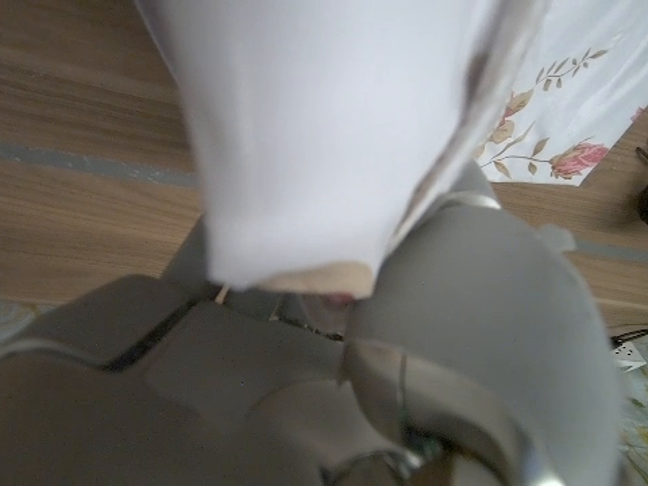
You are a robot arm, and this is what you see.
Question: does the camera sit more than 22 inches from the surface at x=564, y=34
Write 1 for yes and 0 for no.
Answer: 0

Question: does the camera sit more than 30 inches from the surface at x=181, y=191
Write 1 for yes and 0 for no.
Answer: 0

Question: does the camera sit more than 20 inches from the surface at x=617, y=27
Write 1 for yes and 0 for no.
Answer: 0

